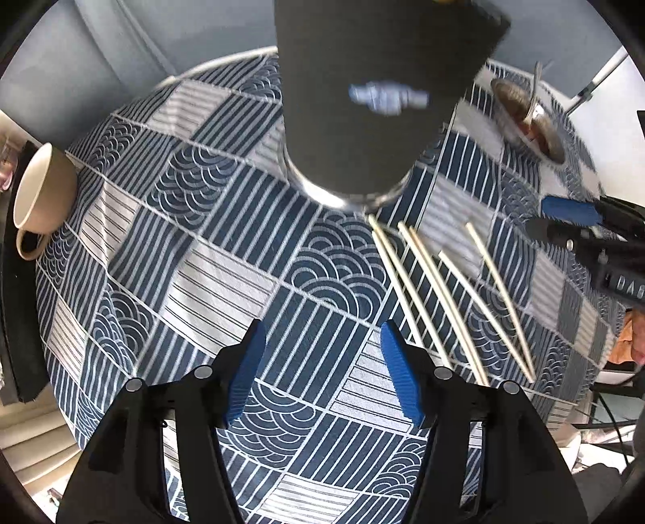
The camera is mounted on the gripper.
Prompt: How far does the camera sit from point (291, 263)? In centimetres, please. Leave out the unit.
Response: 18.5

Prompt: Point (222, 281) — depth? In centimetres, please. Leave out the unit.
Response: 18.0

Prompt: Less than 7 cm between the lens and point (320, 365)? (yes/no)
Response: No

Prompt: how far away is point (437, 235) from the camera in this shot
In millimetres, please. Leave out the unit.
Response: 195

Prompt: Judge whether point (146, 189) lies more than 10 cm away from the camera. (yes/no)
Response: Yes

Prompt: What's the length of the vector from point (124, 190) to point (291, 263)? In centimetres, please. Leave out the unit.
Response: 19.3

